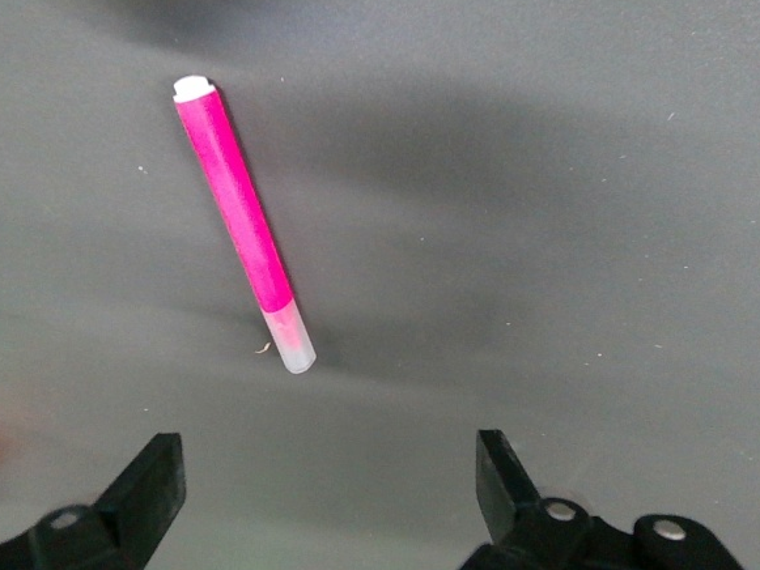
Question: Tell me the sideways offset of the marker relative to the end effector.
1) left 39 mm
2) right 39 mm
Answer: 1

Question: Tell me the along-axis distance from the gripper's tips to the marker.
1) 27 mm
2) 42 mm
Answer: 2

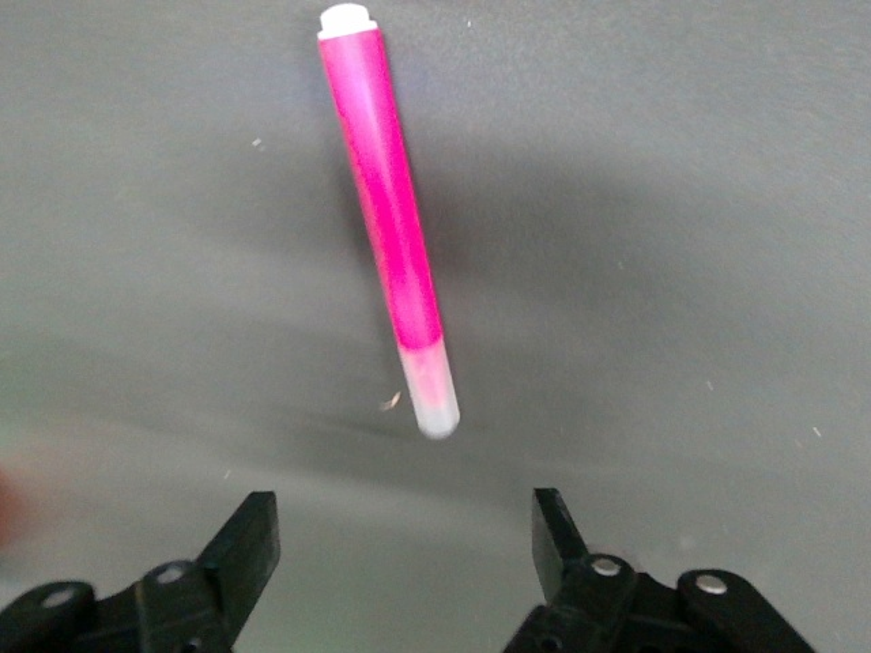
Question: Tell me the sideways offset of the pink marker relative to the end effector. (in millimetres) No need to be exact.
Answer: left 3 mm

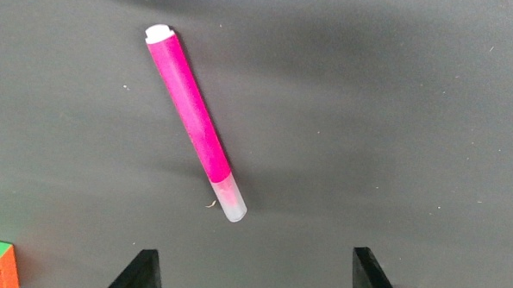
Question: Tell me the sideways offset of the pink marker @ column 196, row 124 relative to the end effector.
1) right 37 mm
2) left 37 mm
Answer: 2

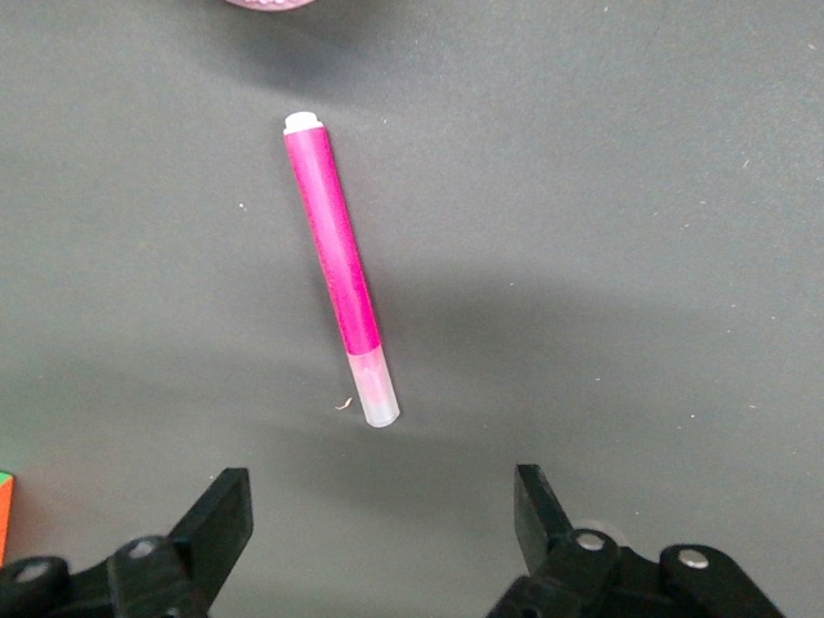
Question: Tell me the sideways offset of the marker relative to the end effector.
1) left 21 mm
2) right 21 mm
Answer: 1

